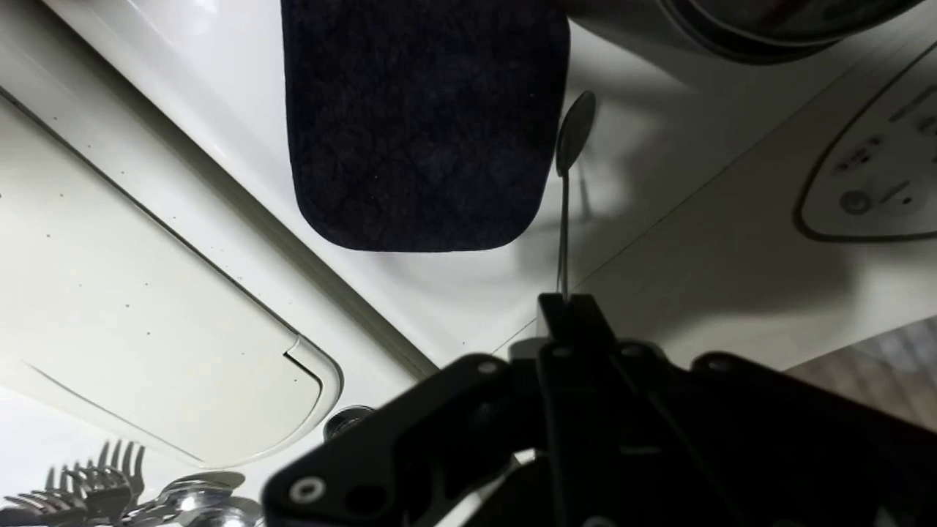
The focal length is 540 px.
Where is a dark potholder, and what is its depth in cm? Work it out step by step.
Position in the image: (427, 77)
Endpoints: (288, 125), (557, 125)
Size in the image = 557 - 288 = 269 px
Actual size ≈ 15.5 cm
Distance from the camera = focal length · actual size / size in the image = 540 · 15.5 / 269 = 31.1 cm
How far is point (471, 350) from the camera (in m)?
0.403
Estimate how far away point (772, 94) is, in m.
0.395
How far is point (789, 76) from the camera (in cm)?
39.2
